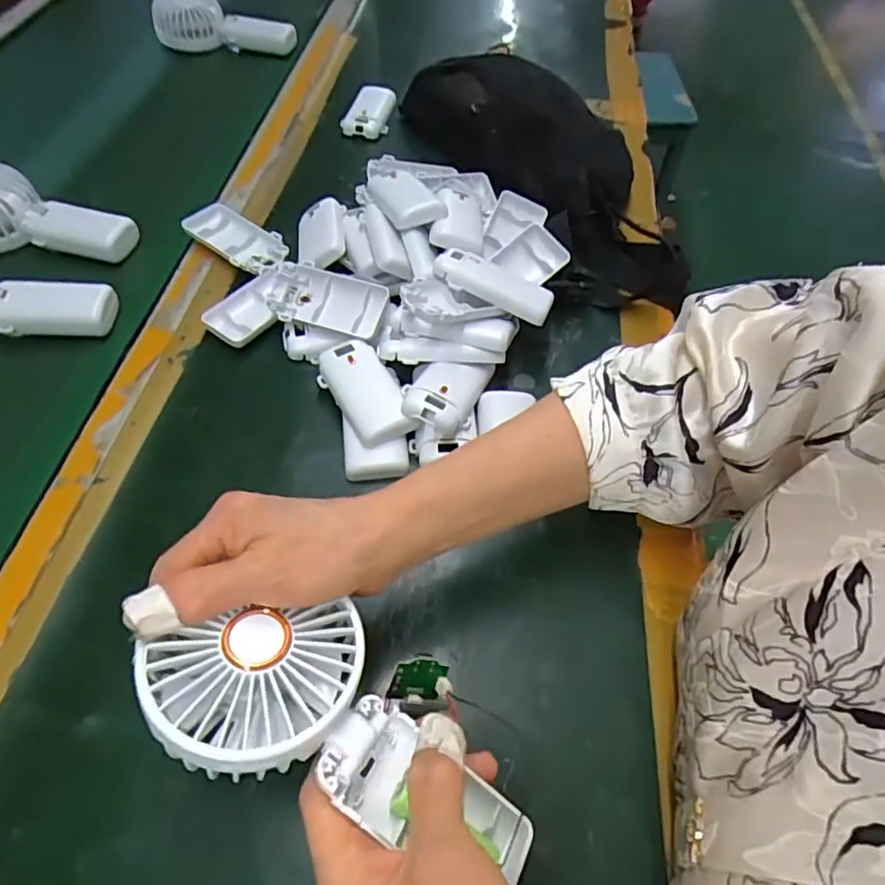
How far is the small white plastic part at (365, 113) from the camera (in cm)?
66.8
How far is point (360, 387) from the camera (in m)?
0.407
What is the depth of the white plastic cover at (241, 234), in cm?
51.8
